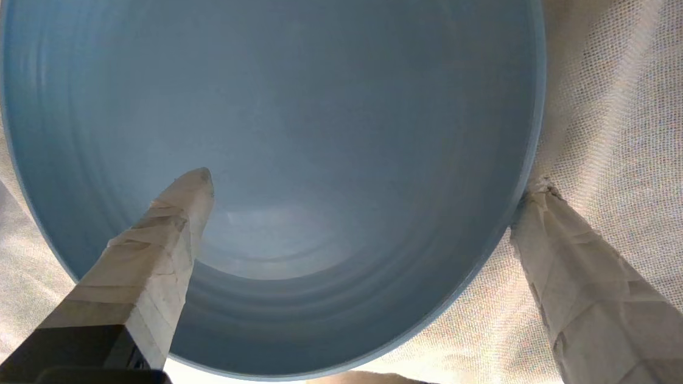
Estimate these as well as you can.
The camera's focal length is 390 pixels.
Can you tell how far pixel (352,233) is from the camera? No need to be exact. Estimated at 146 mm.
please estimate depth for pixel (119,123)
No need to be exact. Depth: 165 mm.
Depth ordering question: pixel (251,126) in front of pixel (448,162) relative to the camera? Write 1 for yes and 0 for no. 0
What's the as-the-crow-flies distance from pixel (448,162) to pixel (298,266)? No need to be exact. Approximately 70 mm.
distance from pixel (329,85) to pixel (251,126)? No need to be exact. approx 34 mm
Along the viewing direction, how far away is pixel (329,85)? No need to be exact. Somewhere near 143 mm.
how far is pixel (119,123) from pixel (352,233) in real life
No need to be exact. 112 mm
